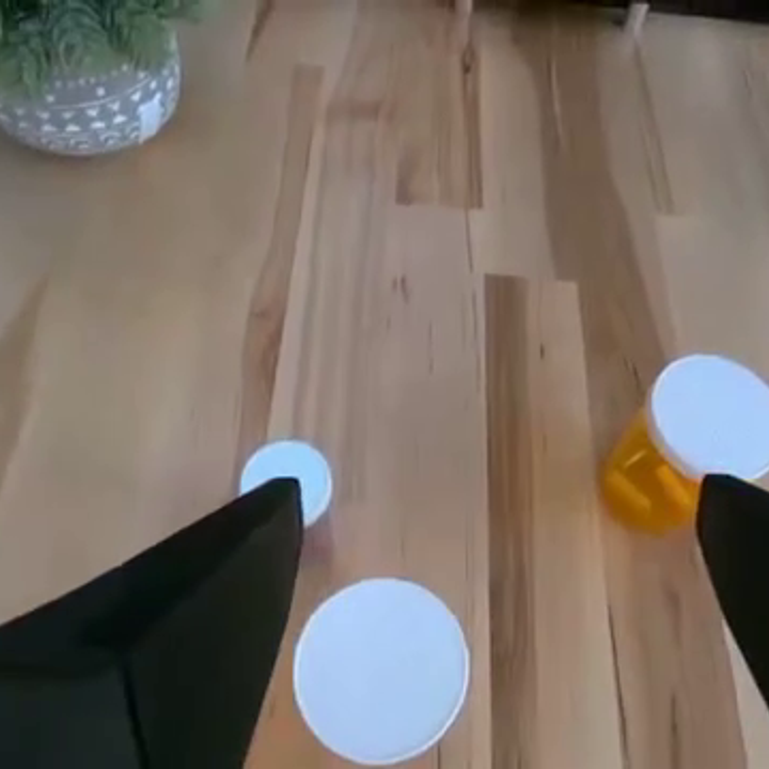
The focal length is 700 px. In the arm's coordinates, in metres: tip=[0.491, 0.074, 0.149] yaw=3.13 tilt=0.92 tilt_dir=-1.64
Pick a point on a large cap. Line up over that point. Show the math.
Large cap: pixel (383, 667)
Where the gripper would land: (458, 628)
Error right in the picture ≈ -0.019 m
Error up in the picture ≈ -0.009 m
Picture right, in the arm's axes = (cos(yaw), sin(yaw)) = (cos(3.13), sin(3.13)) = (-1.000, 0.012)
Picture up, in the arm's axes = (-sin(yaw), cos(yaw)) = (-0.012, -1.000)
Move = error right × picture right + error up × picture up = -0.019 × (-1.000, 0.012) + (-0.009) × (-0.012, -1.000) = (0.019, 0.009) m
New position = tip + move = (0.491, 0.074) + (0.019, 0.009) = (0.510, 0.083) m
Length of the move = √(0.019² + 0.009²) = 0.021 m
Lined up already (within 0.02 m)? 0.021 ≥ 0.02, so no
